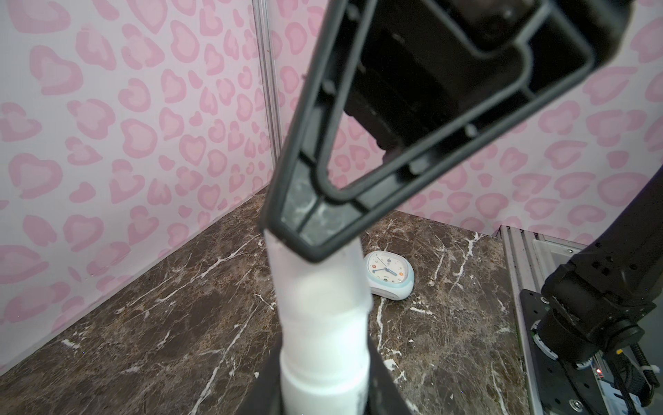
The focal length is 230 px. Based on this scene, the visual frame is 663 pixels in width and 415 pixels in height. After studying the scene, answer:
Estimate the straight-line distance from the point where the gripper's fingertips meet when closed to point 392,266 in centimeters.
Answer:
40.0

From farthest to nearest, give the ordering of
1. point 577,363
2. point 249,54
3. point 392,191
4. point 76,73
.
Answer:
point 249,54 → point 76,73 → point 577,363 → point 392,191

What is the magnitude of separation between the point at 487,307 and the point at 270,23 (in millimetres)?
848

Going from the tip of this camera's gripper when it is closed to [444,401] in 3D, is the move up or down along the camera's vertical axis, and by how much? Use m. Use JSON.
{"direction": "down", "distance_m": 0.200}

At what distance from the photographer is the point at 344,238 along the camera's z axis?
5.0cm

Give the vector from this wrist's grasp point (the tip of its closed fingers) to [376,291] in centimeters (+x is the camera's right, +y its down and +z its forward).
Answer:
(10.3, 10.0, 34.9)

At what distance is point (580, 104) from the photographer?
465 millimetres

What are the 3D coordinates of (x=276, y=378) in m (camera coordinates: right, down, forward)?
(-0.014, 0.048, 0.069)

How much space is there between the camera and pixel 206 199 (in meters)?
0.65

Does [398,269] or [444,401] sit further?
[398,269]

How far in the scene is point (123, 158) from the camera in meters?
0.46

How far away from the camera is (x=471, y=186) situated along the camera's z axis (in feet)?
2.05

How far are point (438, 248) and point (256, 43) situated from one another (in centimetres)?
73.2

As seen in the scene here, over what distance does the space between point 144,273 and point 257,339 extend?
1.025 feet

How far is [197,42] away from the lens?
54.0 cm

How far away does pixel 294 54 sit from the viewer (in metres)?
0.68

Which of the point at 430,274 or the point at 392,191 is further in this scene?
the point at 430,274

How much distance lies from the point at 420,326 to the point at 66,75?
0.70m

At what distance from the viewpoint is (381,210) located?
5.2 centimetres

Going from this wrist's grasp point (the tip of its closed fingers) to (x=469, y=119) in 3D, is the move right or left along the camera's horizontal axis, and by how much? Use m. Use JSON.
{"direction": "right", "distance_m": 0.034}

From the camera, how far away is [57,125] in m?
0.38

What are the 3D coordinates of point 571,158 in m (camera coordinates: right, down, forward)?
(0.544, -0.098, 0.507)

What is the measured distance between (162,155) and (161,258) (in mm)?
222

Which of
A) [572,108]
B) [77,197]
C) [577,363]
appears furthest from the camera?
[572,108]

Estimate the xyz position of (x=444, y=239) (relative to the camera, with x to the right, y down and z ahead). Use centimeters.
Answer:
(30.5, 7.6, 58.3)

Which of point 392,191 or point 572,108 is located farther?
point 572,108

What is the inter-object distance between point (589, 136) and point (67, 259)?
1.04m
